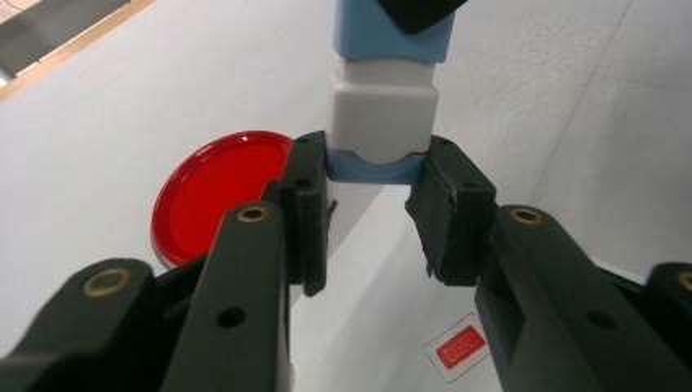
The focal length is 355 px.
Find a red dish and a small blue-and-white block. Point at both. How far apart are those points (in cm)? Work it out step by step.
Red dish: pixel (214, 192), depth ≈ 16.3 cm
Small blue-and-white block: pixel (384, 105), depth ≈ 9.4 cm
Offset in the image plane ≈ 7.4 cm
Depth offset = 16.3 − 9.4 = 6.9 cm
Straight-line distance = √(offset in the image plane² + depth offset²) = √(7.4² + 6.9²) = 10.1 cm
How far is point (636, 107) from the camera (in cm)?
15.7
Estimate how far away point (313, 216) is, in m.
0.076
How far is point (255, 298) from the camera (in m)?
0.052
